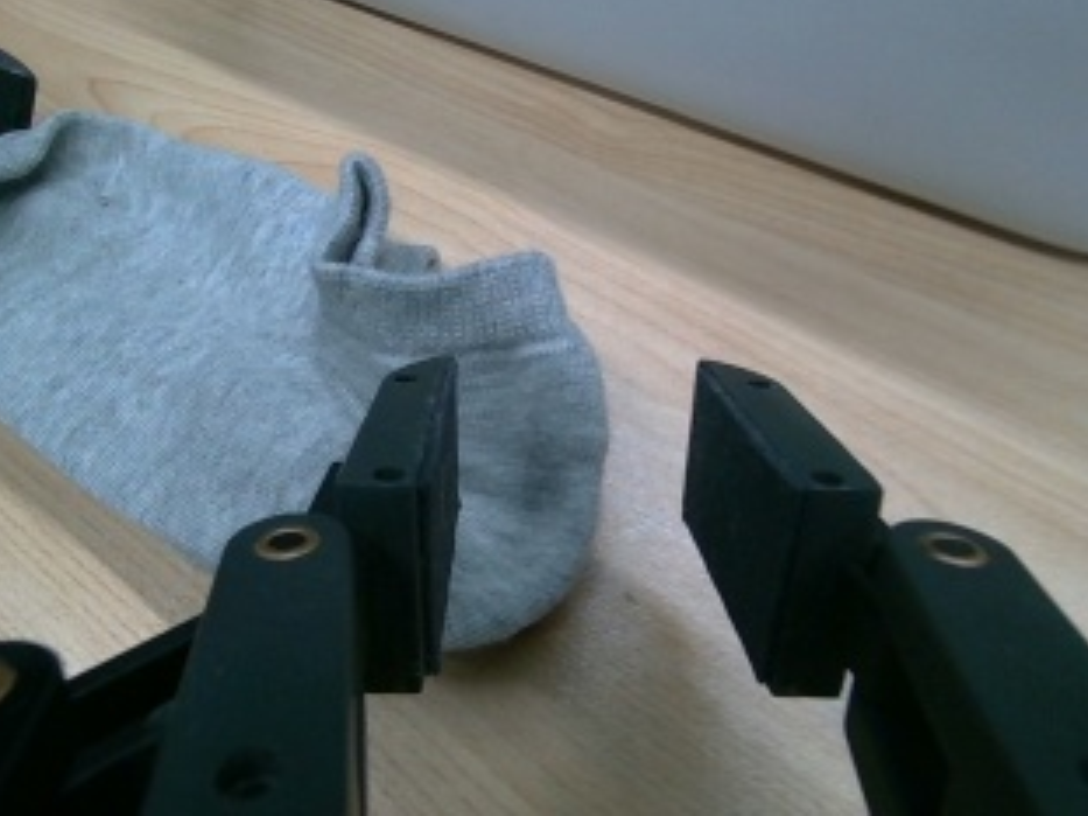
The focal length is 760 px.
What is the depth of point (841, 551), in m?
0.073
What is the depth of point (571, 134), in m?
0.190
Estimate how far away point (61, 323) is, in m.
0.154
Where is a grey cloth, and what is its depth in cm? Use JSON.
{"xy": [176, 316], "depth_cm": 15.2}
